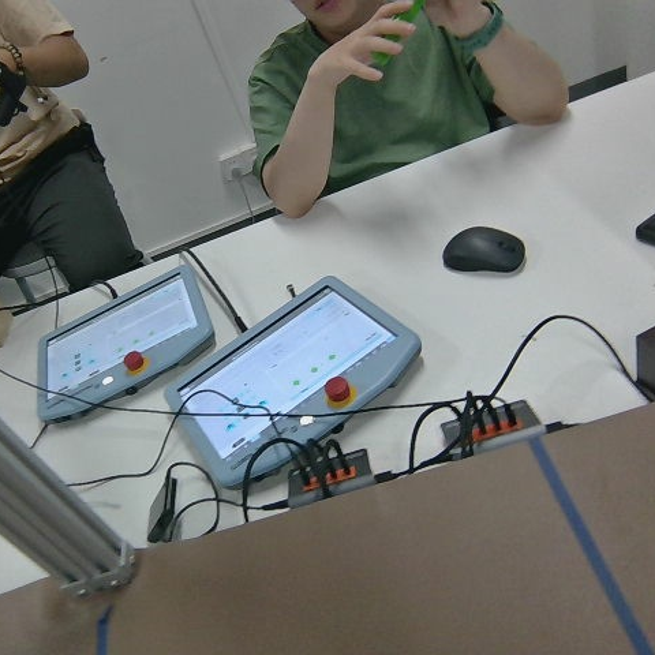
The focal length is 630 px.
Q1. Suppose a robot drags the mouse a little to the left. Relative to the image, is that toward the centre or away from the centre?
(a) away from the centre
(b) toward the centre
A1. (b)

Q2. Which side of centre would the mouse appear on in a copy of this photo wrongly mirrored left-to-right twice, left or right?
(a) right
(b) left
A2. (a)

